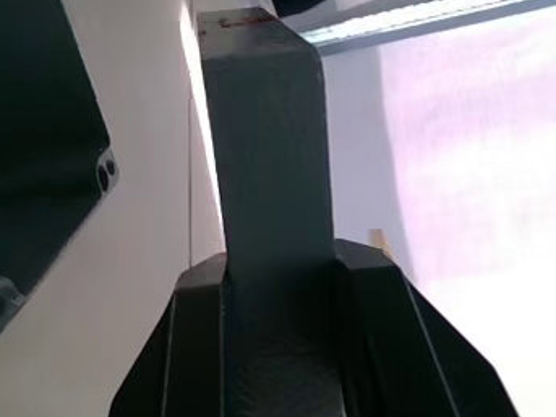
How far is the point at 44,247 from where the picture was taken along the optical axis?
14.0 cm

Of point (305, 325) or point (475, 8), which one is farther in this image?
point (475, 8)

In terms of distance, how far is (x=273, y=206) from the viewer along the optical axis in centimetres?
9.0

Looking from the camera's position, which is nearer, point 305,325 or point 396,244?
point 305,325

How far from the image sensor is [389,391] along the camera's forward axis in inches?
2.60

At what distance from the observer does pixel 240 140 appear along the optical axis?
0.09 m

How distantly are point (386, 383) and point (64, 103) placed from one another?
0.13m

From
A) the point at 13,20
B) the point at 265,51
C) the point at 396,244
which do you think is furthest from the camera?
the point at 396,244

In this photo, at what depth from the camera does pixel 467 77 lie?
1.06m

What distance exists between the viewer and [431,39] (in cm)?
109.7

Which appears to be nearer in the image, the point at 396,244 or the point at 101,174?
the point at 101,174

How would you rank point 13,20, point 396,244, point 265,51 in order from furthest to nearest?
point 396,244 > point 13,20 > point 265,51

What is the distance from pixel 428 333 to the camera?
0.243ft

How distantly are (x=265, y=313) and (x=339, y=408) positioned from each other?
2.0 cm

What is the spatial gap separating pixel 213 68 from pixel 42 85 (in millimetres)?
98

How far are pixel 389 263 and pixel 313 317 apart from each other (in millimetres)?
15

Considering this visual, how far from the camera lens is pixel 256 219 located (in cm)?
9.0

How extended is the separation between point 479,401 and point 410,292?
0.055 ft

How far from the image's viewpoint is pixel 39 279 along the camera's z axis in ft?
0.41

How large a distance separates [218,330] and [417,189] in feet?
3.15

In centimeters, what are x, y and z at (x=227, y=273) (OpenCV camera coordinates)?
(-0.7, 1.0, 9.3)

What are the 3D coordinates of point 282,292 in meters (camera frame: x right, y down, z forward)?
(0.001, 0.012, 0.094)

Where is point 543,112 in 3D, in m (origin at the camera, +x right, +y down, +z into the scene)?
(0.409, -0.148, 1.030)
